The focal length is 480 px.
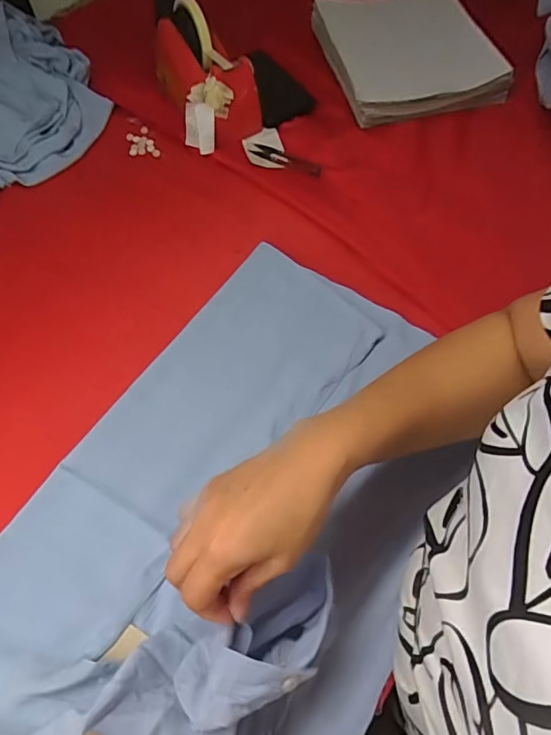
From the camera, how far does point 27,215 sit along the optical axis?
2.023 feet

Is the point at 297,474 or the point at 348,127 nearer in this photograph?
the point at 297,474

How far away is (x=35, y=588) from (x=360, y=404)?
318 millimetres

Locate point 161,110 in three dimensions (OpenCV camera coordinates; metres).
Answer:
(-0.163, -0.361, 0.689)

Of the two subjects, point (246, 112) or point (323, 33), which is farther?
point (323, 33)

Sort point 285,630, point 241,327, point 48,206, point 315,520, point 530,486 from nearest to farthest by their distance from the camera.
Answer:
point 530,486 < point 315,520 < point 285,630 < point 241,327 < point 48,206

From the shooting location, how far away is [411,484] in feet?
1.35

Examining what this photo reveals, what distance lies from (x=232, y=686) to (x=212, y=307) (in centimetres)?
35.7

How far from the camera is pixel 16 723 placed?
0.33 meters

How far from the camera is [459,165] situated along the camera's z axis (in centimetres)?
63.9

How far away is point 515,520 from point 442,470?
0.584ft

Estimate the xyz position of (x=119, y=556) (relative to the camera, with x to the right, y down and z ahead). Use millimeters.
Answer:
(-134, 163, 402)

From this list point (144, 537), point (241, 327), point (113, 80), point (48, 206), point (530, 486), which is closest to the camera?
point (530, 486)

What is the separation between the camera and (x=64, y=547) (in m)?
0.41

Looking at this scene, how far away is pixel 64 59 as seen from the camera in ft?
2.41

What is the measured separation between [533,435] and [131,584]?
0.32 m

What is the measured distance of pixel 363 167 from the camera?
633 millimetres

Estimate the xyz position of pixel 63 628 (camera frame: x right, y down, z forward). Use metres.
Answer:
(-0.173, 0.214, 0.376)

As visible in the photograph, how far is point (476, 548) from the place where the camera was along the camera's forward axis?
0.819 ft

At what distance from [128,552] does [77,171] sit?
0.53 meters

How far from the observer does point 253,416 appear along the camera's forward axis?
46.3 cm

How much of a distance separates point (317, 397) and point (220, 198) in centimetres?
30.8

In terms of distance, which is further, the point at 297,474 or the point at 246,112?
the point at 246,112
